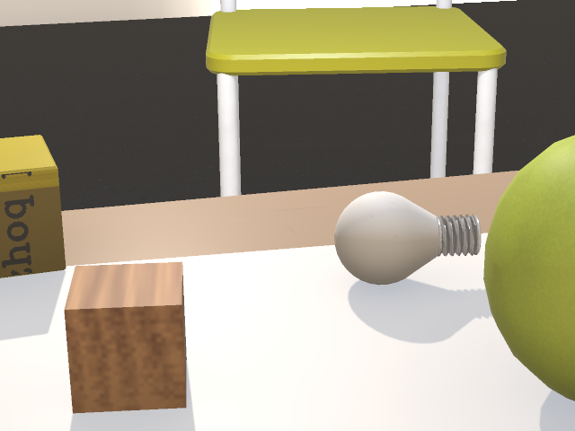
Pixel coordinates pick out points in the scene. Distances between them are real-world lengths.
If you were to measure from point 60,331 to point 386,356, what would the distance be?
0.100 m

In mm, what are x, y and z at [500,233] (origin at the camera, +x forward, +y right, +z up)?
(282, 54, -4)

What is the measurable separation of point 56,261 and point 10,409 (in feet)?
0.315

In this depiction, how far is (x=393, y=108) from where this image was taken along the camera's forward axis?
3189 mm

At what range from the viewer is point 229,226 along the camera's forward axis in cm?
43.2

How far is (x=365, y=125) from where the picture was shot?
3.015 metres

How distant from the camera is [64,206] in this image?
7.893 feet

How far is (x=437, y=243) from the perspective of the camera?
367 millimetres

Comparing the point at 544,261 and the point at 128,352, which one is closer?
the point at 544,261

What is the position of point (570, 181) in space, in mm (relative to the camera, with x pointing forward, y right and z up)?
(269, 68, 8)

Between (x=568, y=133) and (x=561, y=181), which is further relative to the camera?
(x=568, y=133)

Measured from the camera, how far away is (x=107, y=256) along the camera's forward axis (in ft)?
1.323

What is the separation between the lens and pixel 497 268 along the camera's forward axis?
11.12 inches

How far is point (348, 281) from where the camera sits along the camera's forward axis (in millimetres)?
378

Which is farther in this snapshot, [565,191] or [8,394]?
[8,394]

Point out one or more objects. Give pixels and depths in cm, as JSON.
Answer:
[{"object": "bulb", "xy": [398, 237], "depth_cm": 35.8}]

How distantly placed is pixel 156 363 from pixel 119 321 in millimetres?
15

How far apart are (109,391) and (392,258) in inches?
4.24
